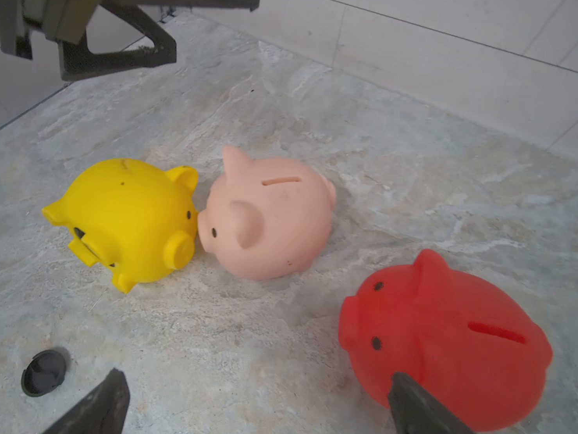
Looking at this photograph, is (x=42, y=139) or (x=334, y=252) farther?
(x=42, y=139)

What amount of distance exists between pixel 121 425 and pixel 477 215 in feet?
1.273

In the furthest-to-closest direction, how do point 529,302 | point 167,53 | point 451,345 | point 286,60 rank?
point 286,60
point 529,302
point 167,53
point 451,345

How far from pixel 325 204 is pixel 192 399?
7.75 inches

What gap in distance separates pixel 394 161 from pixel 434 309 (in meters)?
0.249

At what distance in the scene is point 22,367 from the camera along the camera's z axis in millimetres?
211

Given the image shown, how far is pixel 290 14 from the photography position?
18.99 inches

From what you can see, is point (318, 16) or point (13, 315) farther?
point (318, 16)

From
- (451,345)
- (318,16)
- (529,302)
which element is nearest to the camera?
(451,345)

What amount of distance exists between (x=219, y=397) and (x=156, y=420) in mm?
56

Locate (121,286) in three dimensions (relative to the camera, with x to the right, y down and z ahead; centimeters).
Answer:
(-15.4, 6.0, 21.9)

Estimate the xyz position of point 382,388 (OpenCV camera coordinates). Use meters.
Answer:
(0.060, 0.106, 0.175)

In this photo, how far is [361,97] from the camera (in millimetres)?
449

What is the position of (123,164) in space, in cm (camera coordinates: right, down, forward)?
(-14.5, -4.3, 21.7)

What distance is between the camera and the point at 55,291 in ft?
0.816

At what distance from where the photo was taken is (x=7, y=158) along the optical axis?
1.100 feet

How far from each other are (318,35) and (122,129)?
354 mm

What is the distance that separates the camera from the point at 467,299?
17.8cm

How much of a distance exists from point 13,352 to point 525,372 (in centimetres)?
40.5

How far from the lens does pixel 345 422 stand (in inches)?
8.64

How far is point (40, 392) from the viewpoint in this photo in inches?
7.90

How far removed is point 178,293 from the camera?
0.856 ft

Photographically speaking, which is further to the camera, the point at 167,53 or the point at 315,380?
the point at 315,380
